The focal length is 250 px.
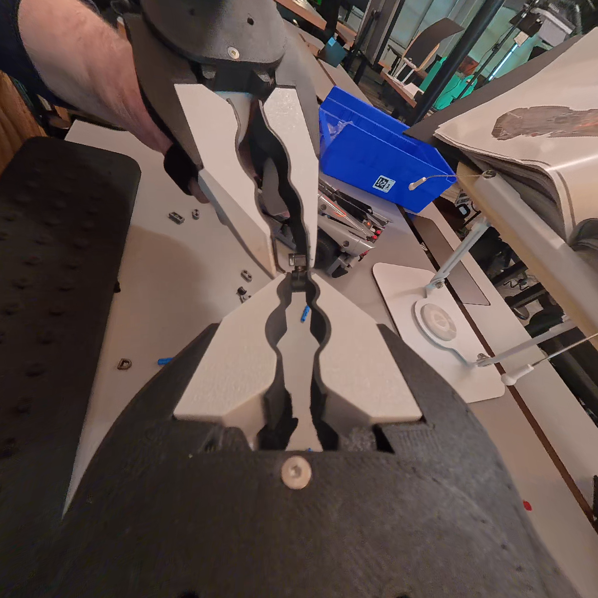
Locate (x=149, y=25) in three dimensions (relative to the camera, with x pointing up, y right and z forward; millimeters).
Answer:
(124, -68, 113)

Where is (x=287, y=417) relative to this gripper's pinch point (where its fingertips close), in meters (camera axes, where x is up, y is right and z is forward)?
(-0.120, -0.011, 0.070)

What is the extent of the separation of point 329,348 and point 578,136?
353mm

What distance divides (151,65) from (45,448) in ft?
0.682

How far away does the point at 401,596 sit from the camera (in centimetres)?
3.7

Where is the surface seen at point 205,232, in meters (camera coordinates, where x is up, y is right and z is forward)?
(0.081, -0.114, 0.306)

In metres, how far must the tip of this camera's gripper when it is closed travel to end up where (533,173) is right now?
0.257

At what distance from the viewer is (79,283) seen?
19.7 centimetres

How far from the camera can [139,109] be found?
16.1cm

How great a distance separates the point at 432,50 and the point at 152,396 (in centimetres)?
336.0

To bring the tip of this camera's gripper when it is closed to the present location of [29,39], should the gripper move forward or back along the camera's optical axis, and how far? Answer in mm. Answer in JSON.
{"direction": "forward", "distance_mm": 27}

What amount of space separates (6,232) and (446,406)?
0.307m

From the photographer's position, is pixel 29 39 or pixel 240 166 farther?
pixel 29 39

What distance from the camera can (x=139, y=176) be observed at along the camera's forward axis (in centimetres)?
29.9

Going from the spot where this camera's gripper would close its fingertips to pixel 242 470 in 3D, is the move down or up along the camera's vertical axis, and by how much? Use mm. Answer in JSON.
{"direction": "down", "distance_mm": 49}

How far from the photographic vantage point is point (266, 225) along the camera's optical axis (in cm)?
13.2

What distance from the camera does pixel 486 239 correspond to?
1.735 m

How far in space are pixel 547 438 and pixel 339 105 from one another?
73.3 centimetres

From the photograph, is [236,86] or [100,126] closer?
[236,86]

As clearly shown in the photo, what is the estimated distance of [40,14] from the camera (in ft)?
0.568

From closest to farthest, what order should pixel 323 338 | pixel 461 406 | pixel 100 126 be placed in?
pixel 461 406
pixel 323 338
pixel 100 126

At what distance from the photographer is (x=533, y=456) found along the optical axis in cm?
31.6

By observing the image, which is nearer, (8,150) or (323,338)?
(323,338)

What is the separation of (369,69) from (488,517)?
5854 mm

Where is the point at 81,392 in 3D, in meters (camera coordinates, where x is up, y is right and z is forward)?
(-0.062, -0.145, 0.167)

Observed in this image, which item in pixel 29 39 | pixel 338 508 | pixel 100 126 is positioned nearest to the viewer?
pixel 338 508

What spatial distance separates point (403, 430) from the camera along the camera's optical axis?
0.061 meters
